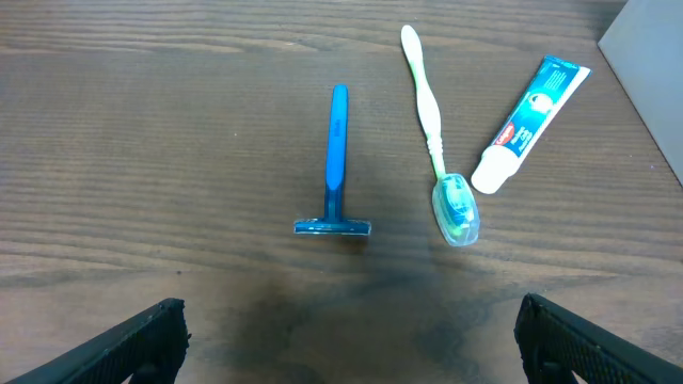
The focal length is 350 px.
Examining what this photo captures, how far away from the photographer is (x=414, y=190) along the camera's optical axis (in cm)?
21.2

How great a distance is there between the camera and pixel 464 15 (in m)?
0.298

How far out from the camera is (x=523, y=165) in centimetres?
22.0

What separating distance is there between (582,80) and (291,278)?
244 mm

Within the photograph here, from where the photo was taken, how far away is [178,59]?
0.276 metres

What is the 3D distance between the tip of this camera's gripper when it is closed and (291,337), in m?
0.090

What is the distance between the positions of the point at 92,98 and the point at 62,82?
0.035 m

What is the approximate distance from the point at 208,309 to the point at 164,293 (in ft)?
0.087

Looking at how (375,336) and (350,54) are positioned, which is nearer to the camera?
(375,336)

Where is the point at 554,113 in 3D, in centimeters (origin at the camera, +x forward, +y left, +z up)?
(22.3, -13.7, 5.1)

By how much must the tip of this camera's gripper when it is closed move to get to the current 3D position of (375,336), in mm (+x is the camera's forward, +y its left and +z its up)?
(77, -16, -38)

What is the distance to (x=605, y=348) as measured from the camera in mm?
64

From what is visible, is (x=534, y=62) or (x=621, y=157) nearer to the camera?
(x=621, y=157)

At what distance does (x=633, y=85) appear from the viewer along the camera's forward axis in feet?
0.800

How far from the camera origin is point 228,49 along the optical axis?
280mm

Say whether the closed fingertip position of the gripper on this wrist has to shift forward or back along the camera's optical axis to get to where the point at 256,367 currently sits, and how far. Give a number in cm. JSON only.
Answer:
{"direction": "forward", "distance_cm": 7.0}

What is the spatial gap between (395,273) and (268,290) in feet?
0.225

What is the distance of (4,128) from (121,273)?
157 millimetres

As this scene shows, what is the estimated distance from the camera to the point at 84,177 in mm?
221

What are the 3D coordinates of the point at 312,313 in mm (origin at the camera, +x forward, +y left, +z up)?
(178, 16, -62)

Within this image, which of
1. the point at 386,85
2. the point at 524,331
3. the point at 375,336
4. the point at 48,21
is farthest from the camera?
the point at 48,21

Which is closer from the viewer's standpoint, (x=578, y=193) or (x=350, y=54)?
(x=578, y=193)

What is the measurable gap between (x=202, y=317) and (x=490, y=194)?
0.580 ft

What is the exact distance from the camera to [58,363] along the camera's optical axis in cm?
6.1

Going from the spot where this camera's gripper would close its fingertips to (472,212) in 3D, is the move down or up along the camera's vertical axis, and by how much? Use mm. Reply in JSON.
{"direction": "up", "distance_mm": 23}

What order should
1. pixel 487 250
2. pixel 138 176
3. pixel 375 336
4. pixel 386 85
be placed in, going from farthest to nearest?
pixel 386 85 > pixel 138 176 > pixel 487 250 > pixel 375 336

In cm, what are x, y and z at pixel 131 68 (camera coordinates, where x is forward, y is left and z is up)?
(27.2, 16.8, 9.8)
